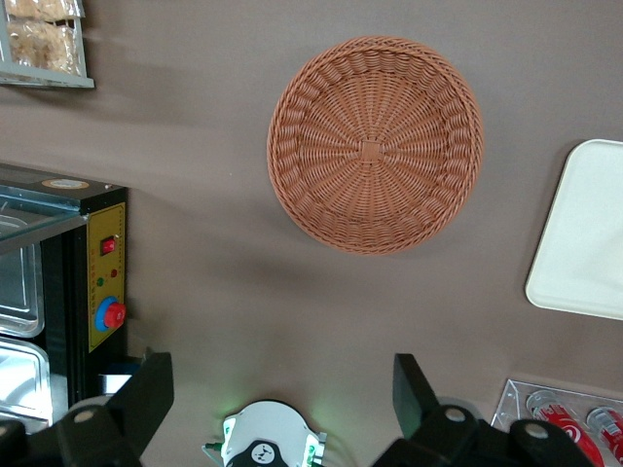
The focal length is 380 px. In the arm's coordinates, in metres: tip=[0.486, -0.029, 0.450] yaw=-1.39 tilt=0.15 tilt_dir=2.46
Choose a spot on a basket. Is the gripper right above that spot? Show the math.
Basket: at (375, 133)
Going straight down, the gripper lands at: (335, 199)
Gap right in the image ≈ 0.057 m
Gap up in the image ≈ 0.097 m
Image right, in the arm's axes = (cos(yaw), sin(yaw)) = (cos(-1.39), sin(-1.39)) = (0.180, -0.984)
Image up, in the arm's axes = (-sin(yaw), cos(yaw)) = (0.984, 0.180)
Move = gap right × image right + gap up × image up = 0.057 × (0.180, -0.984) + 0.097 × (0.984, 0.180) = (0.106, -0.039) m
Target = tip + move = (0.486, -0.029) + (0.106, -0.039) = (0.592, -0.068) m
Length of the move = √(0.106² + (-0.039)²) = 0.113 m
Lined up (within 0.02 m)? 0.113 ≥ 0.02, so no
